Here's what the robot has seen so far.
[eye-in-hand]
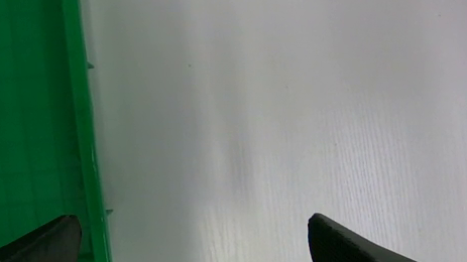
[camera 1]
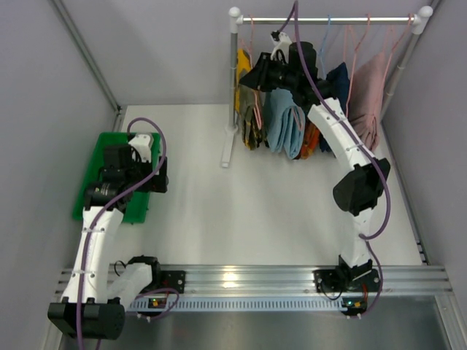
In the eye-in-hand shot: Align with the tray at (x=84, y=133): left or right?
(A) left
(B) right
A

